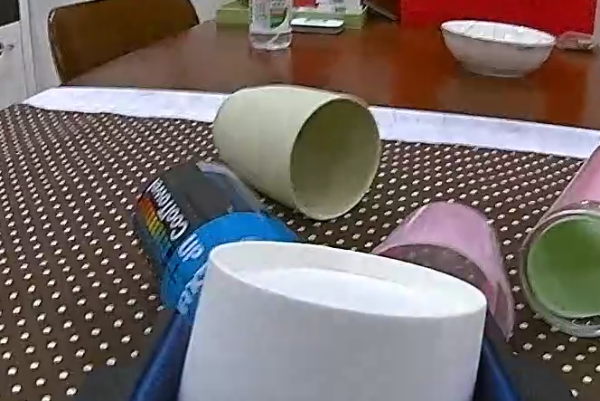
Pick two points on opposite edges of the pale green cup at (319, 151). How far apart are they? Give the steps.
Real span ≈ 11.5 cm
Opposite edges: (223, 105), (373, 177)
Apparent span = √((373 − 223)² + (177 − 105)²) = 166 px
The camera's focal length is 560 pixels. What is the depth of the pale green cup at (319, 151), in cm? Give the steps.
Distance = focal length × real span / apparent span = 560 × 11.5 / 166 = 38.8 cm
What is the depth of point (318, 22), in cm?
102.8
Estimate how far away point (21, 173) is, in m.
0.409
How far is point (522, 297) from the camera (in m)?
0.283
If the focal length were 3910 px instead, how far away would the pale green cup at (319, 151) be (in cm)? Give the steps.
Distance = focal length × real span / apparent span = 3910 × 11.5 / 166 = 270.9 cm
